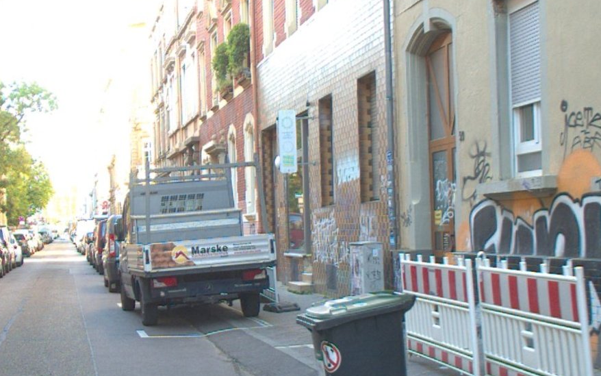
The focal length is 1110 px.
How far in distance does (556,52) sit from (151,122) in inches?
2084

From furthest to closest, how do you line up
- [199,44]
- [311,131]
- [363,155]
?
1. [199,44]
2. [311,131]
3. [363,155]

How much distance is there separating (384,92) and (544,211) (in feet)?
19.5

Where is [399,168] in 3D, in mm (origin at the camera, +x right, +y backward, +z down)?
(1477, -16919, -286)

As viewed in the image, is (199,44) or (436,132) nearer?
(436,132)

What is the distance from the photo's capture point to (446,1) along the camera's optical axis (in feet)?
48.0

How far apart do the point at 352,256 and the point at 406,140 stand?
222 cm

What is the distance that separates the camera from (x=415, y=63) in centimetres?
1639

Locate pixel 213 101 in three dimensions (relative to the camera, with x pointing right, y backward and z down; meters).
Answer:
(-2.93, -37.00, -2.75)

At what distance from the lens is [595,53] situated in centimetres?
1079

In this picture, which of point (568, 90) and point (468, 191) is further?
point (468, 191)

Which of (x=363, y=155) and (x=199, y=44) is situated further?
(x=199, y=44)

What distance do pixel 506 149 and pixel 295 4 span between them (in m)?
12.6

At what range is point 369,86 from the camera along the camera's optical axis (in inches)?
750

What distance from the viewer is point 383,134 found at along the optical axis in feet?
58.1

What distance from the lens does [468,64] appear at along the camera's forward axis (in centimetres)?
1396

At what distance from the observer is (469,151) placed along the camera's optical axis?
14028 millimetres

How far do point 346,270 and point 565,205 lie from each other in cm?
915

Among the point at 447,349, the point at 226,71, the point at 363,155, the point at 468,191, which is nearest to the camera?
the point at 447,349

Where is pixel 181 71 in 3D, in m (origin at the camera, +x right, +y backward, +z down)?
(-5.06, -46.65, -4.69)

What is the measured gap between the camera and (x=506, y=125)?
13.0m

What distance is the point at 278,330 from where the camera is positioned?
15401 millimetres

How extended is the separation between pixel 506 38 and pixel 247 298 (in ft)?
24.0
